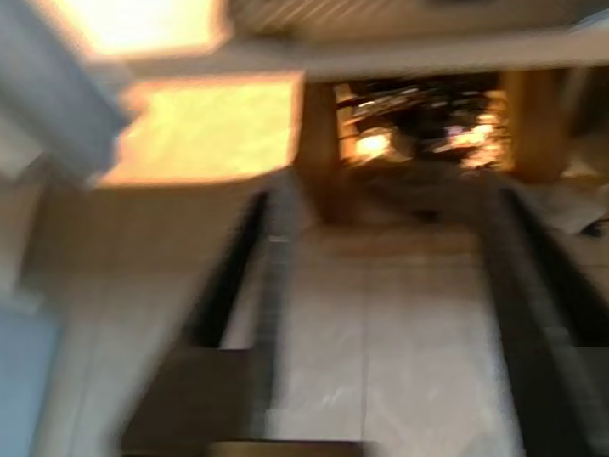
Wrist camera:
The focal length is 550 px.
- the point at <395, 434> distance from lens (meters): 1.044
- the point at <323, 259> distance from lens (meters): 1.174
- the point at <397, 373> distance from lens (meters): 1.077
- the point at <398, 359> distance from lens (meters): 1.085
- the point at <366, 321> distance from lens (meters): 1.120
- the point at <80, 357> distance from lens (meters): 1.209
